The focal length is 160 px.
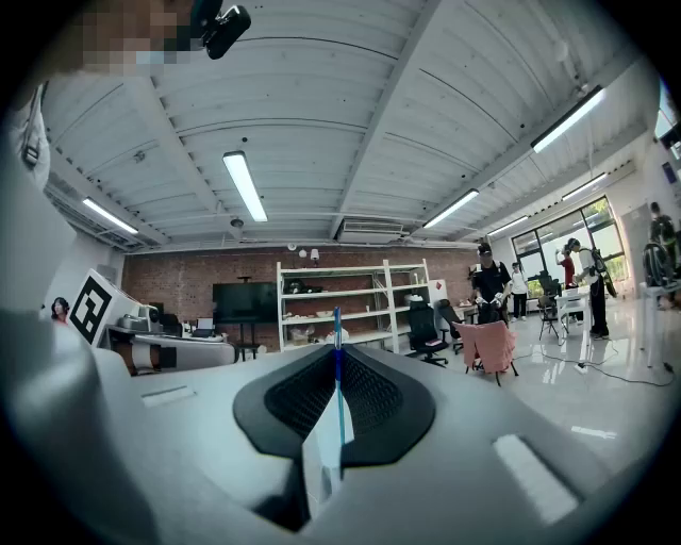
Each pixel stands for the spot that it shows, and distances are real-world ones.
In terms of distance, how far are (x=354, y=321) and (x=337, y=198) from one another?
7.857 feet

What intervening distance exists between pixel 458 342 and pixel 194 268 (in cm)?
591.6

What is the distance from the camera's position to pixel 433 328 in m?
2.486

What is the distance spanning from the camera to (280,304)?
2.451 metres

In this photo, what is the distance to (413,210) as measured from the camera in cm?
292.9

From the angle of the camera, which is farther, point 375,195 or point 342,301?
point 342,301

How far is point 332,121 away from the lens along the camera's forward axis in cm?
121.0

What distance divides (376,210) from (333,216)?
2.666ft

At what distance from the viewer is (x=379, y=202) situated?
265.7 centimetres

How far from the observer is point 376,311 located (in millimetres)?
2985

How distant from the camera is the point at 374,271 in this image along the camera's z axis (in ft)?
11.234

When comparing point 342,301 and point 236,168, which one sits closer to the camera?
point 236,168

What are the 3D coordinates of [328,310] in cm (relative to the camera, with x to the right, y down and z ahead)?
(-23.5, 84.9, 318.3)

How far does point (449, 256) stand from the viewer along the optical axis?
4.289 metres

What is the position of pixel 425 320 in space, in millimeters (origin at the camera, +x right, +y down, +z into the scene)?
(1508, 931, 2576)

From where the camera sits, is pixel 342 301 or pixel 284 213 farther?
pixel 342 301

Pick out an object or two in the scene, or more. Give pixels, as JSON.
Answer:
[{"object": "stick", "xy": [341, 402]}]

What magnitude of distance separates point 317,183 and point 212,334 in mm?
3056
